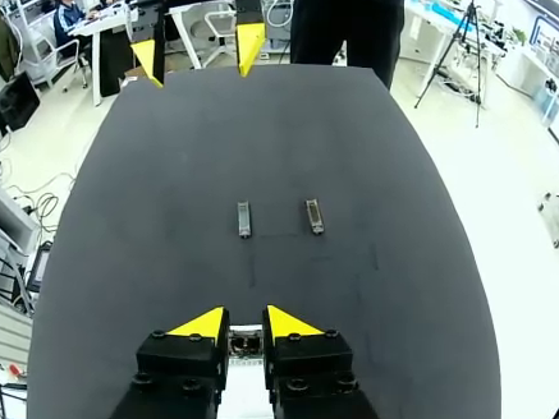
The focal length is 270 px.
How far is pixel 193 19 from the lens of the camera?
5.673 ft

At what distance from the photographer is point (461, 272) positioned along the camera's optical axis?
327 mm

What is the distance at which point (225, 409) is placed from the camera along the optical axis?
228 mm

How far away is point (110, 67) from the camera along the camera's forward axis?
5.480ft

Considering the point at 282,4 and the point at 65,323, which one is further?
the point at 282,4

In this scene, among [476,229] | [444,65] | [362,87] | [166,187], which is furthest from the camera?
[444,65]

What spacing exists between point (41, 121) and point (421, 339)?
3060 mm

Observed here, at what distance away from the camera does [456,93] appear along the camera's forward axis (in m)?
2.217

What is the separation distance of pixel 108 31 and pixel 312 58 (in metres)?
1.710

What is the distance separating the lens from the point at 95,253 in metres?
0.325

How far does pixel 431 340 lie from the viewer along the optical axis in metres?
0.276

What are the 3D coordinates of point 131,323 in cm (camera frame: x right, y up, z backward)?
(-18.1, -14.3, -27.7)

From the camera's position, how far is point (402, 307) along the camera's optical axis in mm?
303

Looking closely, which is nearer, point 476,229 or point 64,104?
point 476,229

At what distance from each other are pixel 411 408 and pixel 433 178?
36.7 centimetres

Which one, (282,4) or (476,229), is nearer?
(476,229)

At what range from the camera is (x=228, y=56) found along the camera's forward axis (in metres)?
2.158

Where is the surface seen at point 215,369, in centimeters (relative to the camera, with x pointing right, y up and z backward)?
(-1.8, -4.9, -7.0)

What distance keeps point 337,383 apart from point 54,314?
40.0cm

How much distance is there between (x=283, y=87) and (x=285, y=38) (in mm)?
1947

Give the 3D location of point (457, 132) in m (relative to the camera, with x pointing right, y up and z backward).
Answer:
(1.487, 0.635, -1.825)

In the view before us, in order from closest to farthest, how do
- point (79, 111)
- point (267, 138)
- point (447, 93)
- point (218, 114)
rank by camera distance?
point (267, 138) → point (218, 114) → point (79, 111) → point (447, 93)

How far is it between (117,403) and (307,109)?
58.1 cm
